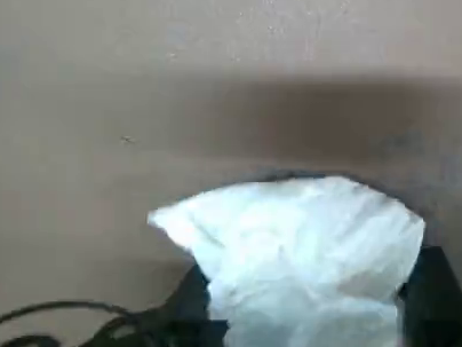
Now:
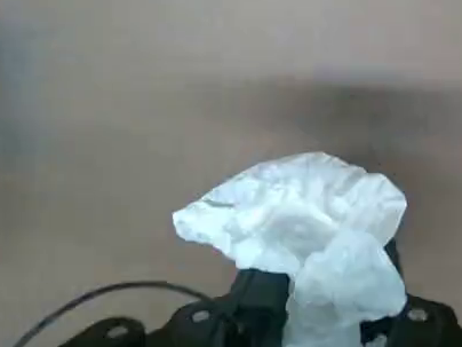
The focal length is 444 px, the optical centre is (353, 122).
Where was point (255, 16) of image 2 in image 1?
[290, 62]
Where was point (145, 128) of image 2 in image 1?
[90, 254]
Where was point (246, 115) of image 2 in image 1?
hidden
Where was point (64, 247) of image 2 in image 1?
out of view
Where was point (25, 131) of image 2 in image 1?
out of view
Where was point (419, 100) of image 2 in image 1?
out of view
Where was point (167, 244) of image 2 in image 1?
out of view
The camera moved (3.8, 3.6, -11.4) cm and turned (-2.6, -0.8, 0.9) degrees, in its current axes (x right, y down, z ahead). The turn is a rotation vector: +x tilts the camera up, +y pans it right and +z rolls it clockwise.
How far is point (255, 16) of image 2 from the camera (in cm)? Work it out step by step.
Match in image 1: (290, 62)
Lens distortion: small
Without the rotation = (290, 62) rotated by (2.6, 0.8, -0.9) degrees = (295, 42)
Disparity in x = 295 − 255 = 40 px
Pixels from centre = 295 − 353 = -58 px
Depth = (focal length × move right − pixels from centre × move ahead) / disparity = (444 × 3.8 − (-58) × (-11.4)) / 40 = (1687.2 − 661.2) / 40 = 1026 / 40 = 25.6 cm
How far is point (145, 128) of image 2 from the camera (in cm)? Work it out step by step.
Match in image 1: (90, 254)
Lens distortion: small
Without the rotation = (90, 254) rotated by (2.6, 0.8, -0.9) degrees = (103, 235)
Disparity in y = 235 − 128 = 107 px
Pixels from centre = 235 − 122 = 113 px
Depth = (focal length × move down − pixels from centre × move ahead) / disparity = (444 × 3.6 − 113 × (-11.4)) / 107 = (1598.4 − (-1288.2)) / 107 = 2886.6 / 107 = 27.0 cm
